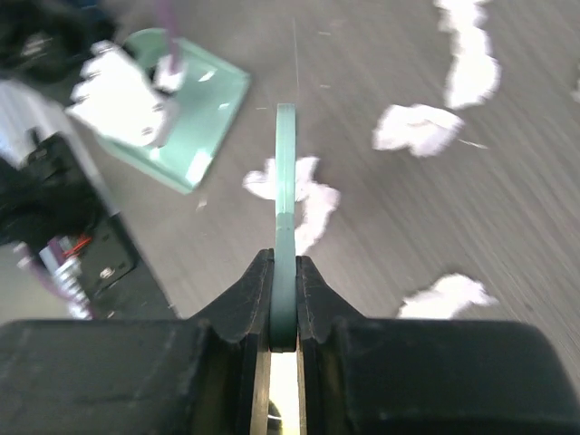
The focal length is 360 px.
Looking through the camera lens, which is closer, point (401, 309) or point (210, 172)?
point (401, 309)

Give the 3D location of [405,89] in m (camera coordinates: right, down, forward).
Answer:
(0.115, -0.128, 0.355)

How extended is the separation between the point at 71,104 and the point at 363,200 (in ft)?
0.902

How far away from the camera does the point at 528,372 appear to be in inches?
1.23

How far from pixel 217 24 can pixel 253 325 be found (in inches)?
16.15

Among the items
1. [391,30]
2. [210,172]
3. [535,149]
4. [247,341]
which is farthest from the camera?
[210,172]

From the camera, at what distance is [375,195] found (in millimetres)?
365

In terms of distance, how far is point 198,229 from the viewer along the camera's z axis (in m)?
0.411

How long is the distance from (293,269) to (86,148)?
16.75 inches

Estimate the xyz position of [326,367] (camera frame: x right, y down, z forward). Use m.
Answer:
(0.005, 0.020, 0.047)

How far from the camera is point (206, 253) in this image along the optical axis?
410 mm

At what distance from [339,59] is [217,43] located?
140 millimetres

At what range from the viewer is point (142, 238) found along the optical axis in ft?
1.406

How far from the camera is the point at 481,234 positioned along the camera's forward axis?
344 millimetres

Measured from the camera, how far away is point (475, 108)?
0.341 meters

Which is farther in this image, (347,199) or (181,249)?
(181,249)

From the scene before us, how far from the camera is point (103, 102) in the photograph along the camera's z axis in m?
0.273
